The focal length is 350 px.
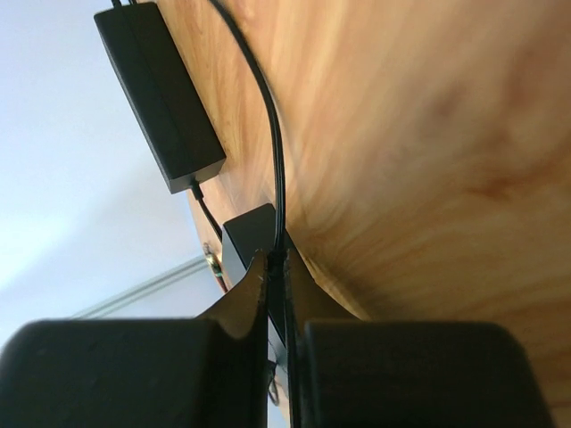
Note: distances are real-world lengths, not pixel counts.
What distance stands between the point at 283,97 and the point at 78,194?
0.475 meters

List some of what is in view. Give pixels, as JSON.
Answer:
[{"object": "thin cord", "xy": [277, 135]}]

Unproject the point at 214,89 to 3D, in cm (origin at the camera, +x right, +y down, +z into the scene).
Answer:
(-3.4, -6.2, 17.3)

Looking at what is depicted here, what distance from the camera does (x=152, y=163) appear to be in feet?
1.669

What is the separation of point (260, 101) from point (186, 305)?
0.932 meters

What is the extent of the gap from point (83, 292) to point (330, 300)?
34.10 inches

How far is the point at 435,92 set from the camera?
5.6 centimetres

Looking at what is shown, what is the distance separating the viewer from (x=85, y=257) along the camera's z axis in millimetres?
654

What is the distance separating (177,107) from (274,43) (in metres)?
0.122

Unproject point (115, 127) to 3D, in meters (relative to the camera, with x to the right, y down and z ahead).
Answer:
(-0.199, -0.102, 0.412)

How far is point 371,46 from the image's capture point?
65 millimetres

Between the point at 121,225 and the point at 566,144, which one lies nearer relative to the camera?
the point at 566,144

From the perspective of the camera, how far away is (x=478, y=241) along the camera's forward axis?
0.061 m

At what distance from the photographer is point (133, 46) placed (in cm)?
20.0

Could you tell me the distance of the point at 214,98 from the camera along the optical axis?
17.9 cm

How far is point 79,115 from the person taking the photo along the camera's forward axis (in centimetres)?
37.2

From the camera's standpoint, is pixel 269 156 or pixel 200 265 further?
pixel 200 265

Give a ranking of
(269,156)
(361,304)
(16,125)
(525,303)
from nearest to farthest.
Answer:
(525,303)
(361,304)
(269,156)
(16,125)
